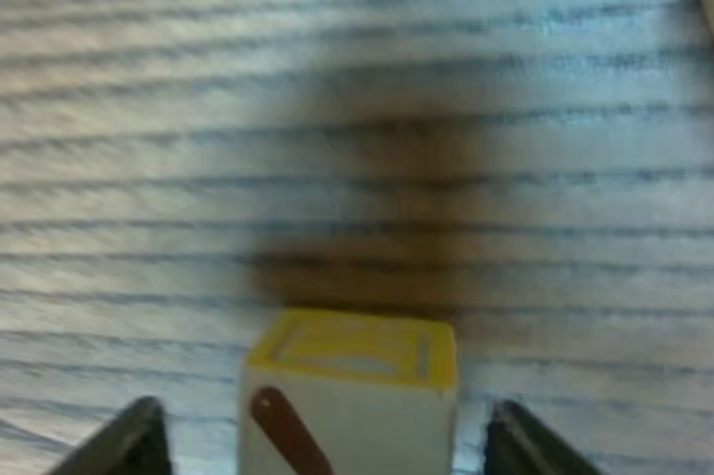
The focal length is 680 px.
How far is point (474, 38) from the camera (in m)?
0.112
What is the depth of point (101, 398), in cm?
12.9
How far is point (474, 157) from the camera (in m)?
0.114
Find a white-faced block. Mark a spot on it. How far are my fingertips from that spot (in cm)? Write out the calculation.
Where the fingertips would meet: at (320, 436), depth ≈ 9.5 cm
White-faced block: at (350, 381), depth ≈ 8.6 cm
Ahead = object depth - fingertip depth = 8.6 - 9.5 = -0.9 cm
Right of the fingertips ≈ 0.4 cm
Down from the fingertips ≈ -1.0 cm
Total distance = sqrt(ahead^2 + right^2 + down^2) = sqrt((-0.9)^2 + 0.4^2 + (-1.0)^2) = 1.4 cm
